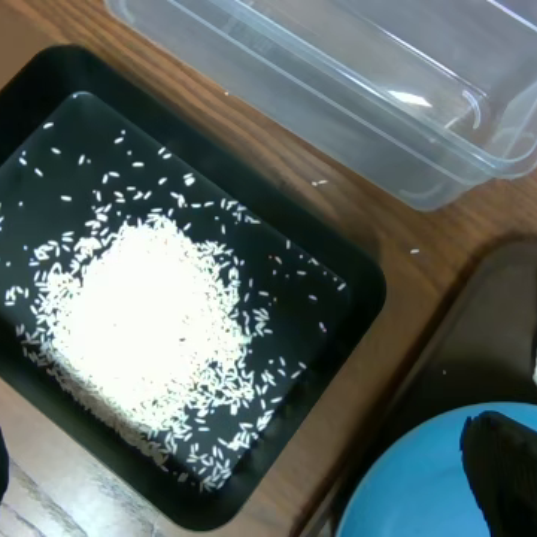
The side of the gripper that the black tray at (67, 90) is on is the left.
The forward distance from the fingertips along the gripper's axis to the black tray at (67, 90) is 29.1 cm.
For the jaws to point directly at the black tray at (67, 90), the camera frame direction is up.
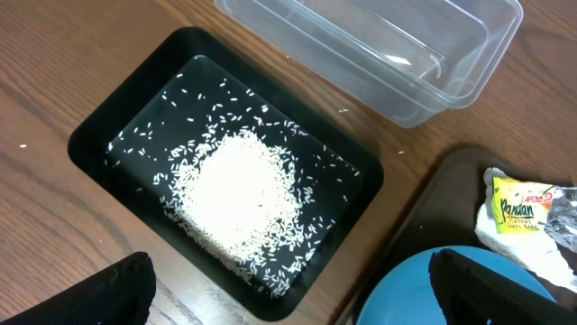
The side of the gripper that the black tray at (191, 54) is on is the left.
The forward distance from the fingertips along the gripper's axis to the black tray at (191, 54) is 29.0 cm.
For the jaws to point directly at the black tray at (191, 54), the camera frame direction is up.
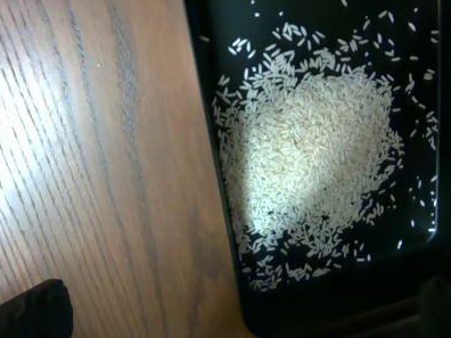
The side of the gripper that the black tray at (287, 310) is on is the right.
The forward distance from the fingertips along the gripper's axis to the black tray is 13.5 cm.
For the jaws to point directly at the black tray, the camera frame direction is down.
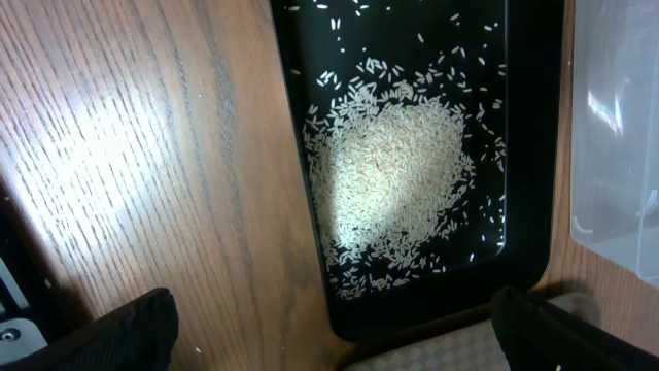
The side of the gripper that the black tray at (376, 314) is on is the right.
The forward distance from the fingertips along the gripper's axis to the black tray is 13.6 cm.
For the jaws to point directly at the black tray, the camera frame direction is down.
